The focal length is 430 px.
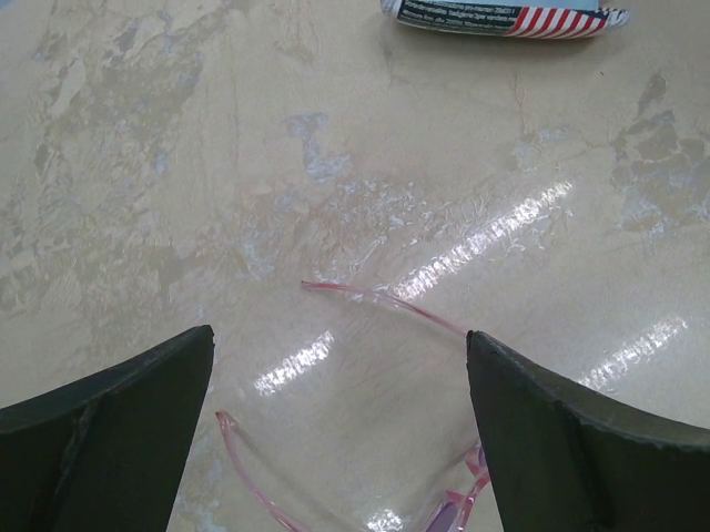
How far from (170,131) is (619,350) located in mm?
349

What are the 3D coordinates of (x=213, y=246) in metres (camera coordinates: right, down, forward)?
(-0.105, -0.016, 0.306)

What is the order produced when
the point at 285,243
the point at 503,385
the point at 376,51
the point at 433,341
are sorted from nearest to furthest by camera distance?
the point at 503,385, the point at 433,341, the point at 285,243, the point at 376,51

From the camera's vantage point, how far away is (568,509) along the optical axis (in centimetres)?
7.7

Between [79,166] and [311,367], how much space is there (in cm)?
23.6

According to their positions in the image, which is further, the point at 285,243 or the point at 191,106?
the point at 191,106

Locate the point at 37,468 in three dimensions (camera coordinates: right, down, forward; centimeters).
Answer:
(-5.1, 3.1, 6.7)

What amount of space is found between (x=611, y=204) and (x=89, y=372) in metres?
0.374

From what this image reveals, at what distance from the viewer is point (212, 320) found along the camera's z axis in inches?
11.66

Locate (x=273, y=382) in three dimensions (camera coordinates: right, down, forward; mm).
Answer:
(-59, 75, 285)

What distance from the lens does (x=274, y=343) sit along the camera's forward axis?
29.0 centimetres

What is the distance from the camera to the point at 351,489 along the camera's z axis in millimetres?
269

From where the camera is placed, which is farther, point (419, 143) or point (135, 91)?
point (135, 91)

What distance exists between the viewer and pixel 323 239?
29.9 centimetres

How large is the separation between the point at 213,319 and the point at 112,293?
3.11 inches

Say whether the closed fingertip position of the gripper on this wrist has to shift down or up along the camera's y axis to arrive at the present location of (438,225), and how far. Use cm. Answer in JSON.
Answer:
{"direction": "up", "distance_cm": 5.4}

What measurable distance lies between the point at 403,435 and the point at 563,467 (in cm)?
20.5

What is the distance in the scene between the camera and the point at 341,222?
30.1 centimetres

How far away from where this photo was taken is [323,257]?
0.297 meters

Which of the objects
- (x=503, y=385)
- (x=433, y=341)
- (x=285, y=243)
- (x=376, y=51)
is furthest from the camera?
(x=376, y=51)

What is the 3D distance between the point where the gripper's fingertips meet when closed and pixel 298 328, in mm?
147

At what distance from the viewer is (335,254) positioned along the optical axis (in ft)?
0.974

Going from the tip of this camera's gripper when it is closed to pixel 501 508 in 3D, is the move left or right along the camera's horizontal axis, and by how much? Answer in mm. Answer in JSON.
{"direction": "right", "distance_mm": 45}

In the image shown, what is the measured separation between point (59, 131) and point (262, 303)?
217 mm

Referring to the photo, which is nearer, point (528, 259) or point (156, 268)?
point (528, 259)

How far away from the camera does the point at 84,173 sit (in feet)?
1.069

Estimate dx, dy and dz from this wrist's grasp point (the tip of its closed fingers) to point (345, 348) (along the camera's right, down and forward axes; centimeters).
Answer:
(-0.3, 2.8, 13.7)
